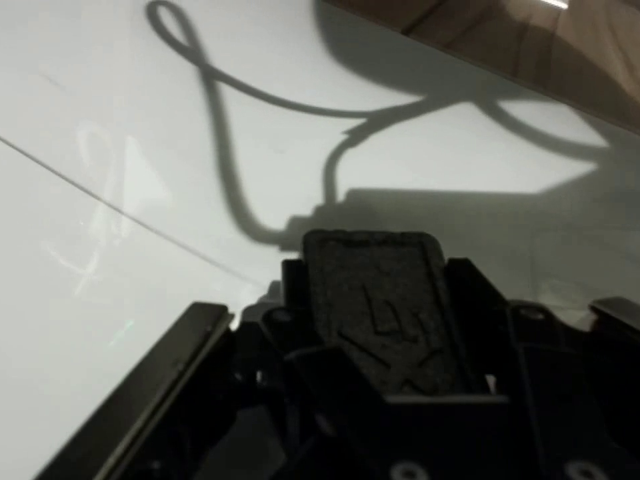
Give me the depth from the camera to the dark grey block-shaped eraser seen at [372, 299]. ~0.155 m
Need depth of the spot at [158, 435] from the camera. ~0.084 m
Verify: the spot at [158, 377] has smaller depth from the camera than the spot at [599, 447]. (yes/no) no
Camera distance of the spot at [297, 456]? ~0.083 m
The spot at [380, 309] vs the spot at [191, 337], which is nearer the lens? the spot at [191, 337]
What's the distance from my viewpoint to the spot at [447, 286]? ~0.160 m
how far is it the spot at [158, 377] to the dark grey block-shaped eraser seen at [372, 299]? ~0.077 m
